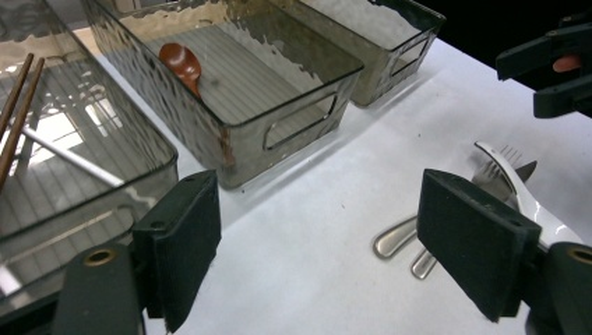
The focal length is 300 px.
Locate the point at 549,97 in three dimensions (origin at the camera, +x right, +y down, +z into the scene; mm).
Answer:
(180, -49, 211)

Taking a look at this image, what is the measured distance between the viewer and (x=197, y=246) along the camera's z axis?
81mm

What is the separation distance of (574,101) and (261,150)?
0.733 feet

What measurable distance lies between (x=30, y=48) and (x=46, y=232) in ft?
0.86

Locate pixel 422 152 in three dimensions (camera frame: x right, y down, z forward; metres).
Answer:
(0.140, -0.015, 0.330)

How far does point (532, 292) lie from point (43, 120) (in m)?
0.34

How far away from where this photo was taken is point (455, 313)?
0.734 ft

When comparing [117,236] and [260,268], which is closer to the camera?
[117,236]

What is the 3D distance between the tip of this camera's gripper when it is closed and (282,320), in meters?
0.13

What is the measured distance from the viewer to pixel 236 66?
0.36 metres

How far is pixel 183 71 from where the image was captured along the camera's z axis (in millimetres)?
317

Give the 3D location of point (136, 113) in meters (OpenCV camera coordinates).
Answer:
(-0.106, -0.036, 0.201)

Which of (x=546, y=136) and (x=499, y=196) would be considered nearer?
(x=499, y=196)

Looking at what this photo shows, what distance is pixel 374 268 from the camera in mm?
235

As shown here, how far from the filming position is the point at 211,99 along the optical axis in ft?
1.05

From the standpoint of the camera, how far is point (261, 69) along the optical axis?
1.213 ft

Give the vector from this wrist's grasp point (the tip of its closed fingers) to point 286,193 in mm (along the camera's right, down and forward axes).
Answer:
(-17, 16, 153)

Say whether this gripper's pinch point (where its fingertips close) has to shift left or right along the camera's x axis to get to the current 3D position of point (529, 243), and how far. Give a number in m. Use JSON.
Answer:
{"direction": "right", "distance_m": 0.040}

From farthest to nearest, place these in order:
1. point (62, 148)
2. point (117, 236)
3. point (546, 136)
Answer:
1. point (546, 136)
2. point (62, 148)
3. point (117, 236)

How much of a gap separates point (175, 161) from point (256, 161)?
0.270 feet

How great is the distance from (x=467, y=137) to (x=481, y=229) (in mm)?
334

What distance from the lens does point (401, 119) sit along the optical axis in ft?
1.18

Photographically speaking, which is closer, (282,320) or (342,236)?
(282,320)

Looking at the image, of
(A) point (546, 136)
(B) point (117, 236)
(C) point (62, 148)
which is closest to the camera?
(B) point (117, 236)

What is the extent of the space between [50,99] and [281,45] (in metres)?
0.23

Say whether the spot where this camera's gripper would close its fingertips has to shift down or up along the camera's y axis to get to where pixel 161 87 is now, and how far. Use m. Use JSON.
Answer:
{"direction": "up", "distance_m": 0.073}

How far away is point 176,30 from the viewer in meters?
0.39
